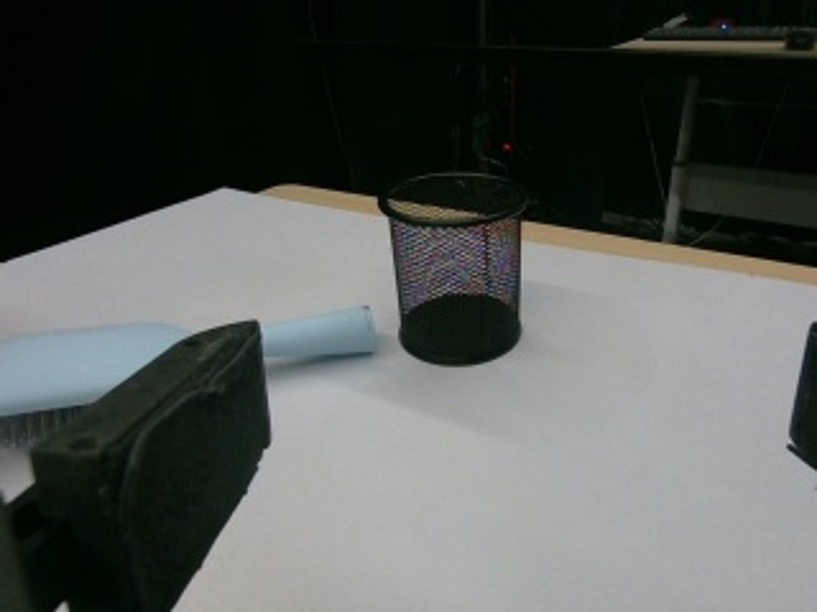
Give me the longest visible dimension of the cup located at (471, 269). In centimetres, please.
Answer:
12.4
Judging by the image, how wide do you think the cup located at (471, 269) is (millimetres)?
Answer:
73
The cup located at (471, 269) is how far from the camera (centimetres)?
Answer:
31.6
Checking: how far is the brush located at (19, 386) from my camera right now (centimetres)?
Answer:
27.5
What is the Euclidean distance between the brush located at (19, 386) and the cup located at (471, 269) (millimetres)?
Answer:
237
